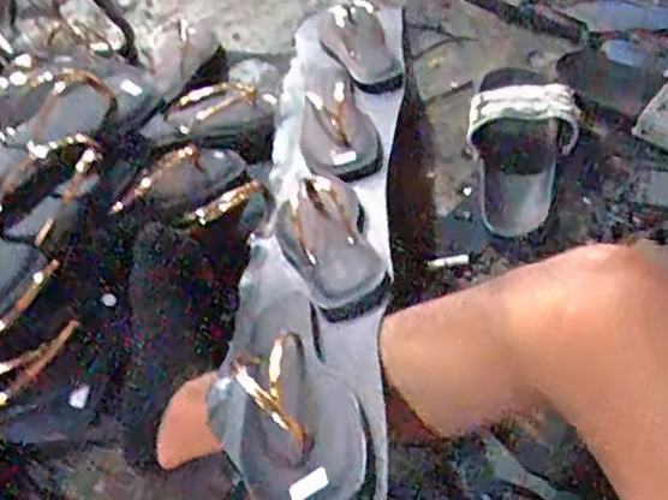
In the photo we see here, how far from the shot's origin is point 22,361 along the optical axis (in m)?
0.631

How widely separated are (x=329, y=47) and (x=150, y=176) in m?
0.345

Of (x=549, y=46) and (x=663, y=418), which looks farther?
(x=549, y=46)

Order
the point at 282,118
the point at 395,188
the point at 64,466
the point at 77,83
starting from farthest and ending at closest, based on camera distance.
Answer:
the point at 282,118
the point at 395,188
the point at 77,83
the point at 64,466

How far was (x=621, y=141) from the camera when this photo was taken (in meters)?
0.745

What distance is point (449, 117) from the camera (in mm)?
877

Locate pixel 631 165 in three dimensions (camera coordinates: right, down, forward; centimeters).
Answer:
(31.4, -8.9, 72.5)

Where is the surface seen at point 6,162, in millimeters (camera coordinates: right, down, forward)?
(-318, -85, 667)

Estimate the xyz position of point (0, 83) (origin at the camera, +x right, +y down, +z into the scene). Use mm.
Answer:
(-390, -195, 802)

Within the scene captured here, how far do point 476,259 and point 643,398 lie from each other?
21.1 centimetres

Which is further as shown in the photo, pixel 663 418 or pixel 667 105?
pixel 667 105

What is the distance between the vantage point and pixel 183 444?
1.876ft

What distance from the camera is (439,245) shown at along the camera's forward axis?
0.755 meters

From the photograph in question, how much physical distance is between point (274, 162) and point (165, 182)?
0.128 m

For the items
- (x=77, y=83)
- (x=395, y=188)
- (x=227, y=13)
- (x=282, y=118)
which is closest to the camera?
(x=77, y=83)

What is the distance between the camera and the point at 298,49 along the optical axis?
0.996 metres

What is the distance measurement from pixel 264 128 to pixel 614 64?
43.4cm

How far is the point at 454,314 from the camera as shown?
1.575 ft

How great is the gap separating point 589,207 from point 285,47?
52.3 centimetres

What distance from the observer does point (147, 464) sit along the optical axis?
2.059 ft

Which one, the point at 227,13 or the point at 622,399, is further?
the point at 227,13

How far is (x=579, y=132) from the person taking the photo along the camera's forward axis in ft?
2.477

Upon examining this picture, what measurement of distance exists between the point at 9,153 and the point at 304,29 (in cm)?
51.2
